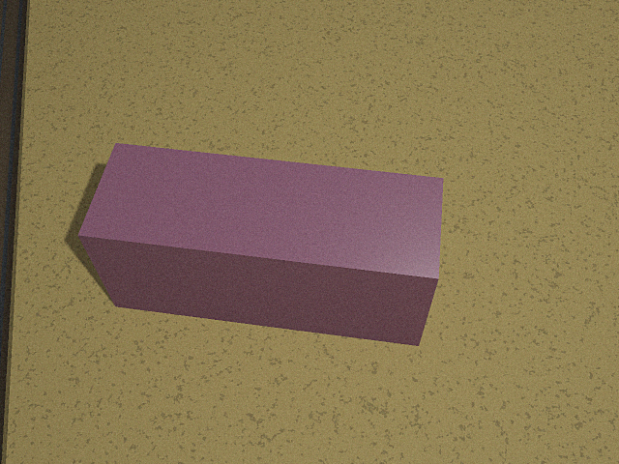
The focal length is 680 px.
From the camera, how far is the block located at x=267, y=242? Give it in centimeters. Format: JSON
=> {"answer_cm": 18.1}
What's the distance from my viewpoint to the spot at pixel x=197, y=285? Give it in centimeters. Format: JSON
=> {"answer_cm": 19.6}
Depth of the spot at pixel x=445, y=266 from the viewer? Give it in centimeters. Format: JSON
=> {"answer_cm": 22.4}
